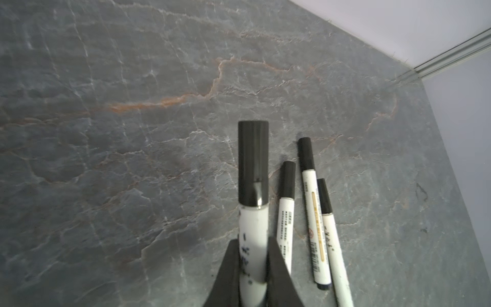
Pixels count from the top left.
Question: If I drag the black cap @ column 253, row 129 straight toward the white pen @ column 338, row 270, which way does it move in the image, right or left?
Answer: Right

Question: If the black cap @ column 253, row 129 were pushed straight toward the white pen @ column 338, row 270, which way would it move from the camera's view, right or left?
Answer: Right

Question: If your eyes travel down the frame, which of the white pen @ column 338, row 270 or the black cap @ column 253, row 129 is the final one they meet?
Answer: The white pen

